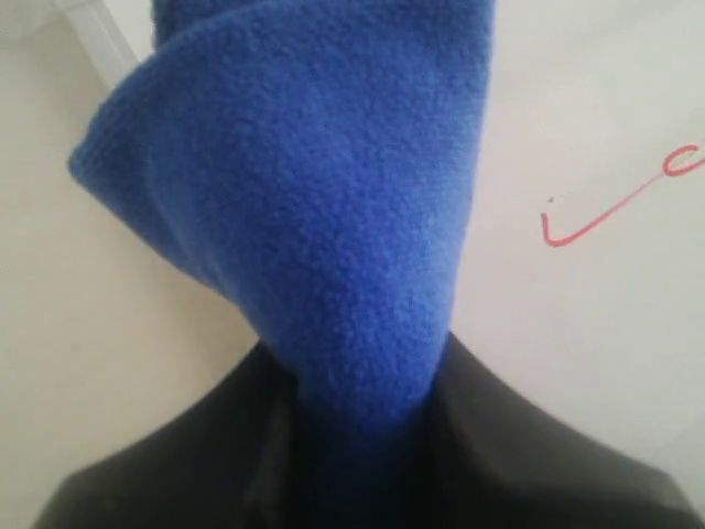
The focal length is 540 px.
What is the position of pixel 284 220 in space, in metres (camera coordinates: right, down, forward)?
(-0.010, -0.003, 0.084)

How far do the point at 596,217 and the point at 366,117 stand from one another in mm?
185

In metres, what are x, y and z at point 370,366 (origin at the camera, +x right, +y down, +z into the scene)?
(0.003, 0.020, 0.086)

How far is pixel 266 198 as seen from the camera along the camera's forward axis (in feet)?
0.275

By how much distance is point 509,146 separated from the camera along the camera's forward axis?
240 mm

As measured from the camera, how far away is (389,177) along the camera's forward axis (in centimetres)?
8.6

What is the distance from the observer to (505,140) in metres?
0.240

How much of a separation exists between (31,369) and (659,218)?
0.885 ft

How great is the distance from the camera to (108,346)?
220 millimetres

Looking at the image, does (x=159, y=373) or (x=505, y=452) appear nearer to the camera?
(x=505, y=452)

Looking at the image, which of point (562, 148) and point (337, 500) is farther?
point (562, 148)

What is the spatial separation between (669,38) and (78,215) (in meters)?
0.271

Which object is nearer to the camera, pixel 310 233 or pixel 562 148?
pixel 310 233

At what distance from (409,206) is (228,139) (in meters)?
0.030

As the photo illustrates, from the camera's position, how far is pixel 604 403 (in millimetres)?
229

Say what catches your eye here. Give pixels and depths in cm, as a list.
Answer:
- cloth [321, 211]: 8.3 cm

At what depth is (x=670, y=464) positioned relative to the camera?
22.7 cm

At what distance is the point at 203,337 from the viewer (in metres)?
0.223
